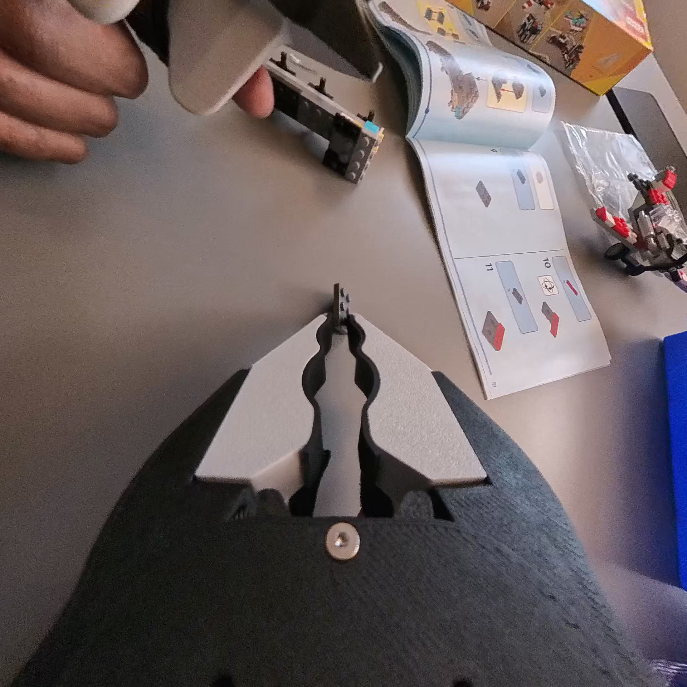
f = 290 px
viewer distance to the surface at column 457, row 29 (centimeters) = 26.6
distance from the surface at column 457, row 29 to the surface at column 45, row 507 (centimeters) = 44.2
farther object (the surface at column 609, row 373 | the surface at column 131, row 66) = surface at column 609, row 373
